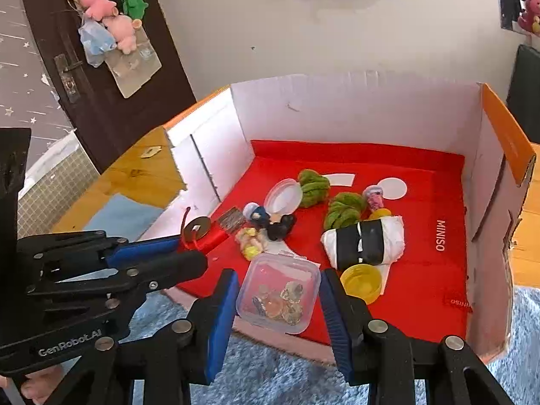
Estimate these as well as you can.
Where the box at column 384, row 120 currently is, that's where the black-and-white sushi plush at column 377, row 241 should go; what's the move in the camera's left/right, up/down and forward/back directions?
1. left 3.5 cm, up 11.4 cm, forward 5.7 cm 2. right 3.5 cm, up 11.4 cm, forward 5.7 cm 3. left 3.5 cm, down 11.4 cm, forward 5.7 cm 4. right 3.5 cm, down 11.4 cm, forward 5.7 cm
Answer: 2. right 3.5 cm, up 11.4 cm, forward 5.7 cm
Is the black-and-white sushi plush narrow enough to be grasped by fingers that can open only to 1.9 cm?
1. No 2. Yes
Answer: 1. No
